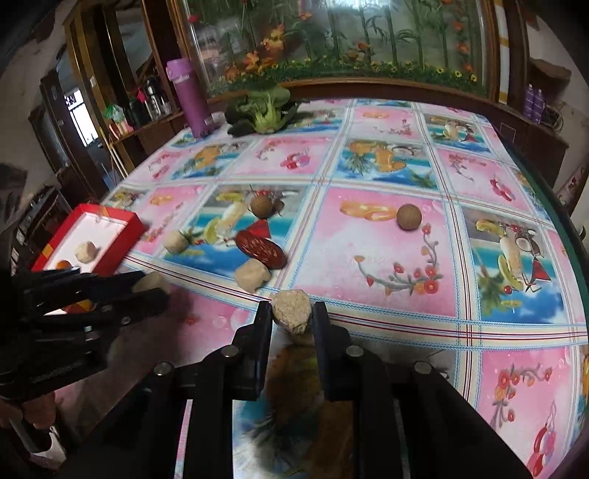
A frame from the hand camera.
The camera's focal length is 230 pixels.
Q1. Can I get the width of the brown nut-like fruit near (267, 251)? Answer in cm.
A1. 1.7 centimeters

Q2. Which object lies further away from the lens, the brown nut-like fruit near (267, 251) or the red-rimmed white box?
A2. The red-rimmed white box

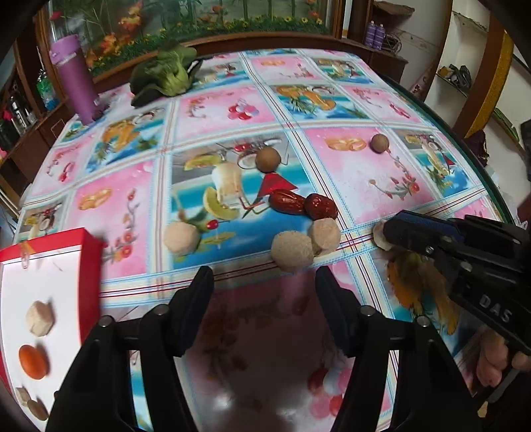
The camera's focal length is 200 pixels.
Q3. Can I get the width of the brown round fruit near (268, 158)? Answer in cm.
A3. 2.0 centimeters

